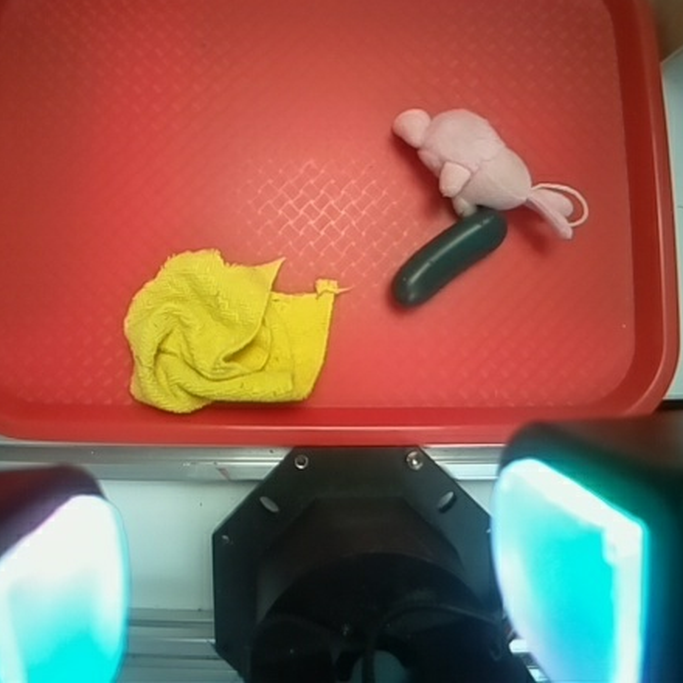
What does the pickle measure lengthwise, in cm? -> 7.3
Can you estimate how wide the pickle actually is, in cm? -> 2.4
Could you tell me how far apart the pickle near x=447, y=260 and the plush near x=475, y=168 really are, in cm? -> 4.8
